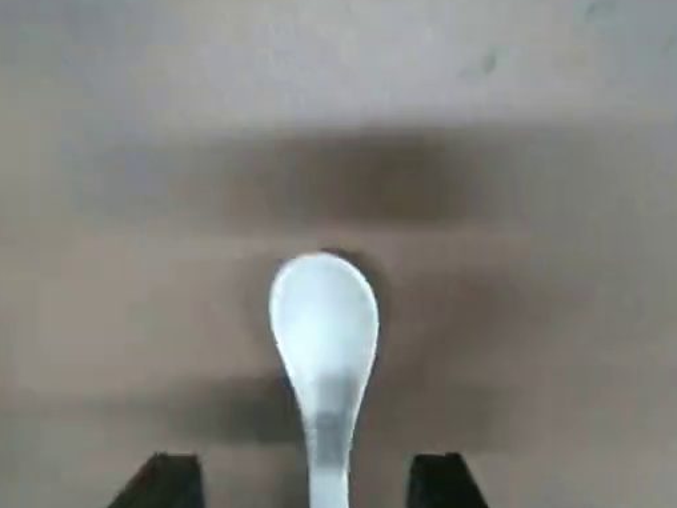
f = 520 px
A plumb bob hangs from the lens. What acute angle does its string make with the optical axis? 16°
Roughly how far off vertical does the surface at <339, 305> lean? 81°
